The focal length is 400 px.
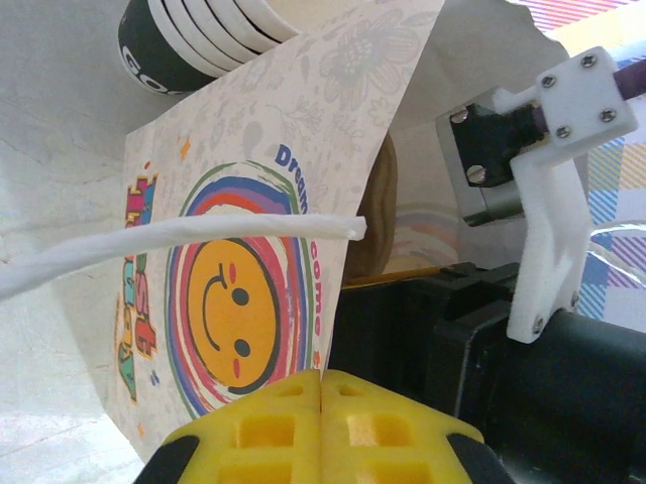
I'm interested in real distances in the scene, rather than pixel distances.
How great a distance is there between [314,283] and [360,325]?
1.10 inches

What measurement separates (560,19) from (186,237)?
796 mm

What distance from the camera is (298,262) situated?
11.3 centimetres

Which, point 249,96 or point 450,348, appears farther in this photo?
point 249,96

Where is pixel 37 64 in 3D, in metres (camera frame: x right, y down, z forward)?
(-0.183, -0.118, 0.257)

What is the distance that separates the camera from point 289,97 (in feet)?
0.402

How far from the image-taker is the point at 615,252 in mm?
666

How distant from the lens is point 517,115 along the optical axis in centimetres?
11.0

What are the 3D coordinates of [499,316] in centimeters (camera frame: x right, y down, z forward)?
(5.0, 2.0, 10.9)

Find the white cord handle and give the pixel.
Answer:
(183, 237)

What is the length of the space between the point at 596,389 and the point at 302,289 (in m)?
0.081

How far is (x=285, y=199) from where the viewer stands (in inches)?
4.72

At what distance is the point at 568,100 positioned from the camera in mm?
106

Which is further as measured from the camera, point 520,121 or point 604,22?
point 604,22

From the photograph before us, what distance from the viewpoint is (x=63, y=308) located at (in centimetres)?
27.3

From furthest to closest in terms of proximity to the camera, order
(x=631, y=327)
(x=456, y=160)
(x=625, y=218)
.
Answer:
(x=625, y=218) → (x=631, y=327) → (x=456, y=160)

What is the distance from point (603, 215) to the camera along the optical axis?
2.289ft

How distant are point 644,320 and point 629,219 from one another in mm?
172
